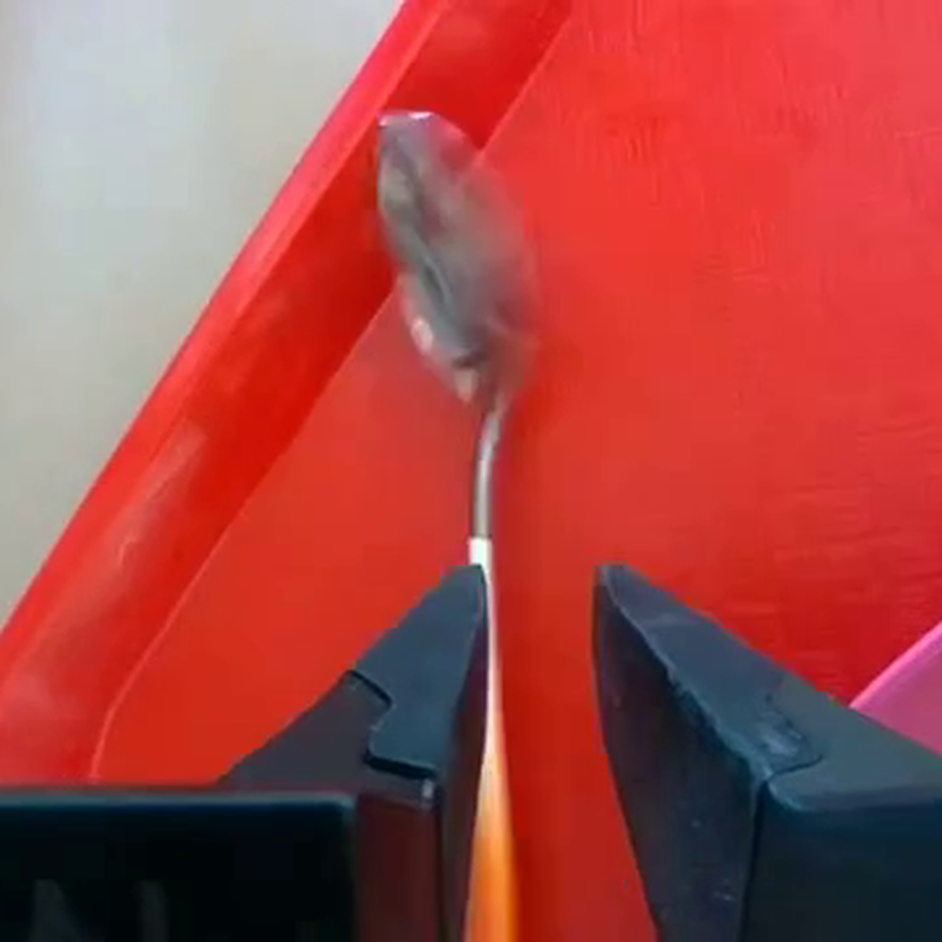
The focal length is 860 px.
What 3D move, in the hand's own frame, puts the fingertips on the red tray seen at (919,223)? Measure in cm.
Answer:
6.4 to the right, 4.4 up and 5.3 forward
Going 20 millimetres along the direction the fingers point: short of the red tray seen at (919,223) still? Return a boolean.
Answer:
True
